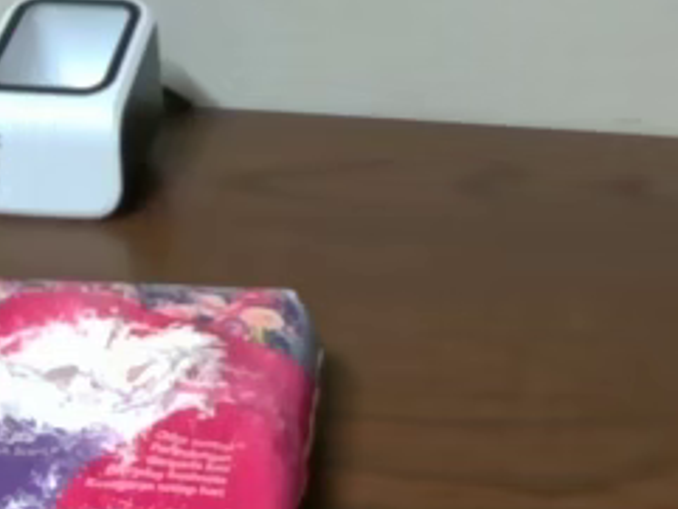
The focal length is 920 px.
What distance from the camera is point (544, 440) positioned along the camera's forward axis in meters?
0.34

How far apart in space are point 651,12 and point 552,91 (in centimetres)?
7.6

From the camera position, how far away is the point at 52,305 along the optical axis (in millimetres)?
315

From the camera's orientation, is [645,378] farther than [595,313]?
No

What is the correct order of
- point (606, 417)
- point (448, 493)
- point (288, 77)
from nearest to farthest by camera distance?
point (448, 493)
point (606, 417)
point (288, 77)

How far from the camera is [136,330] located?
302mm

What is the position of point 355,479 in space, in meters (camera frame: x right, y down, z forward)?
(0.007, 0.081, 0.328)

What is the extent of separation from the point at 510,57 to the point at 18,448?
1.313 feet

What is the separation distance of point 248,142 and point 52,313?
0.28 meters

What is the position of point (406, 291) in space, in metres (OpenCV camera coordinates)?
(0.033, 0.017, 0.429)

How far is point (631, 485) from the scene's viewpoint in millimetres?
322

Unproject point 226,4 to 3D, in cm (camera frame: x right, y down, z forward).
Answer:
(-6.8, -15.3, 56.7)

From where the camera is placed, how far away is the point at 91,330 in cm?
30.2

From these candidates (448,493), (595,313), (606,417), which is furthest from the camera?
(595,313)

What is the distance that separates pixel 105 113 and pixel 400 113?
20.9 cm

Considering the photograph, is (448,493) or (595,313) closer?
(448,493)

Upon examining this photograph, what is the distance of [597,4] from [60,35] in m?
0.31

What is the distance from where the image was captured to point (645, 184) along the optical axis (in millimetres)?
522

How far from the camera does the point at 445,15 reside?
21.77 inches

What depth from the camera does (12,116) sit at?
0.45 meters

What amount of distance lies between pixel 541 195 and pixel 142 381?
294 mm

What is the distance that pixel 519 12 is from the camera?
54.7cm

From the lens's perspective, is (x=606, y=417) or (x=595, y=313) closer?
(x=606, y=417)
